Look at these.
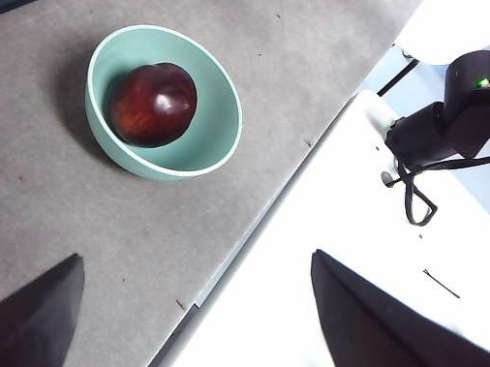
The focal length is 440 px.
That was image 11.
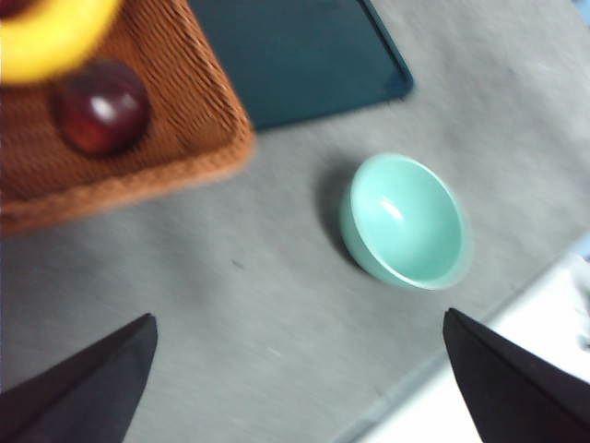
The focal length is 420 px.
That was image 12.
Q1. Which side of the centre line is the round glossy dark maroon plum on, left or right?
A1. left

